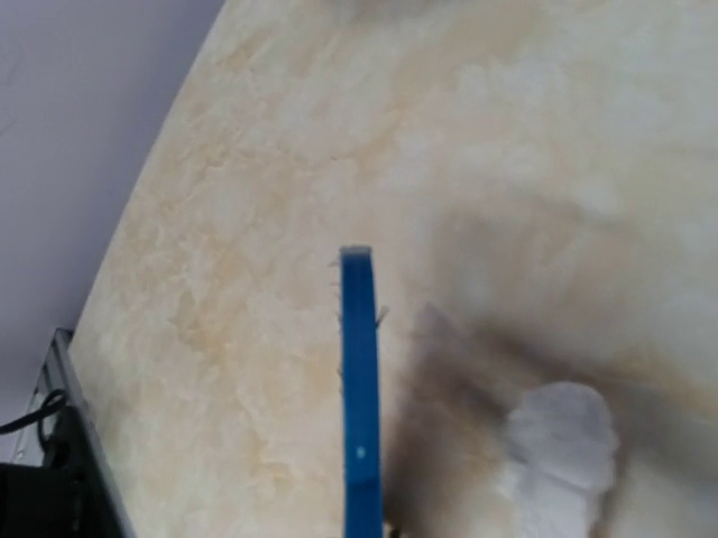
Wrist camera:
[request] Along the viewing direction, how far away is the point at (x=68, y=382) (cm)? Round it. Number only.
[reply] 46
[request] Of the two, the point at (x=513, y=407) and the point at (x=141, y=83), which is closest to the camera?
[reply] point at (x=513, y=407)
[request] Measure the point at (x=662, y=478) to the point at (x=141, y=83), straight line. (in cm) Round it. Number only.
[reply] 50
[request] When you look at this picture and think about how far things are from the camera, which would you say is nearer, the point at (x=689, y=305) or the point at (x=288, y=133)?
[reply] point at (x=689, y=305)
